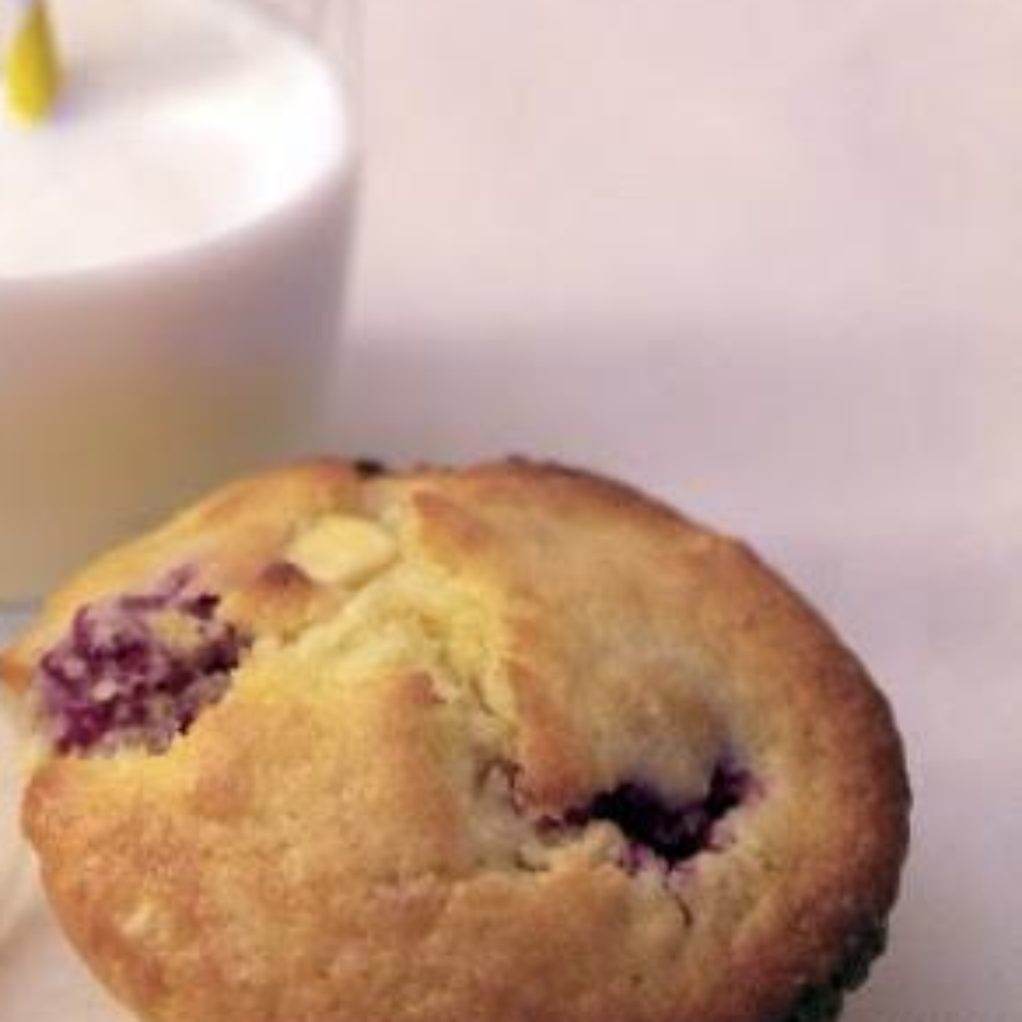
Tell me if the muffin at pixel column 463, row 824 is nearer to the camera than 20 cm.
no

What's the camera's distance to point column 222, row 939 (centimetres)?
36.0 cm

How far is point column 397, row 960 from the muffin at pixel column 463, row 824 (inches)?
0.6 in

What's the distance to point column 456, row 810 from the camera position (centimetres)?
36.5 cm

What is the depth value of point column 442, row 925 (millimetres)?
357 mm

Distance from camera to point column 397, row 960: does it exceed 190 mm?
yes

